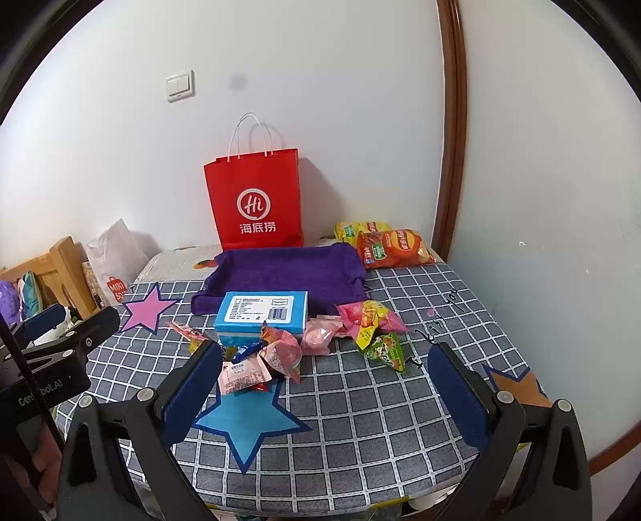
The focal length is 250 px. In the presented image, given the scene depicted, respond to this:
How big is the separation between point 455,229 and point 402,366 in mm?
583

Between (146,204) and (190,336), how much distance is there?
0.54m

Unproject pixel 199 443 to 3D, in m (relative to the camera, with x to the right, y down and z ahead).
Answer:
(-0.173, 0.233, 0.246)

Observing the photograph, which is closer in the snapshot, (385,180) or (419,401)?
(419,401)

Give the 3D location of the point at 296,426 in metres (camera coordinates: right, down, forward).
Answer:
(-0.038, 0.205, 0.284)

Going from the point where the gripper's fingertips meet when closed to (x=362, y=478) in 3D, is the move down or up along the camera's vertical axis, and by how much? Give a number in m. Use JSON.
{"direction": "down", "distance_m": 0.215}

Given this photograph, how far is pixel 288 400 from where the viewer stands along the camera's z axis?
317 mm

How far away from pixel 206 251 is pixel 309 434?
622mm

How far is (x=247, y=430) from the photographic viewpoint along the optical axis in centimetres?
27.4

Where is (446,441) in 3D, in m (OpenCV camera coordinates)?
(0.165, 0.228, 0.246)

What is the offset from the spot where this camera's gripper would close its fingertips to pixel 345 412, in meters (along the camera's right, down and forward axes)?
(0.026, 0.156, 0.173)

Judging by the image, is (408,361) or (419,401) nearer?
(419,401)

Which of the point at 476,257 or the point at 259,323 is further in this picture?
the point at 476,257

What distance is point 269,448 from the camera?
255mm

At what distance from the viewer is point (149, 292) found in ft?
1.72

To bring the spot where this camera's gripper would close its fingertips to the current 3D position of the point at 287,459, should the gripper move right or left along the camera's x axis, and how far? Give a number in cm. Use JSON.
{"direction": "left", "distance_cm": 4.9}

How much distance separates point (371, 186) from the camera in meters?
0.71

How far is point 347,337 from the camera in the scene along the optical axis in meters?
0.42

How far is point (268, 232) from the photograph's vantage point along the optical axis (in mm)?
622

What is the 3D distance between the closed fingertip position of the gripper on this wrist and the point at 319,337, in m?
0.25

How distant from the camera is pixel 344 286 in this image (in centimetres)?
53.7

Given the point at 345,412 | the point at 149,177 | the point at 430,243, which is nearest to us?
the point at 345,412

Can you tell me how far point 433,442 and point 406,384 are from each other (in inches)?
4.09

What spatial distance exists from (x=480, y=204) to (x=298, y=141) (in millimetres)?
547

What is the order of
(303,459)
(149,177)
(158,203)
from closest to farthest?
(303,459) < (149,177) < (158,203)

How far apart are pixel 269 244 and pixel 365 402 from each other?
1.528 feet

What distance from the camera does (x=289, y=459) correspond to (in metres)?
0.24
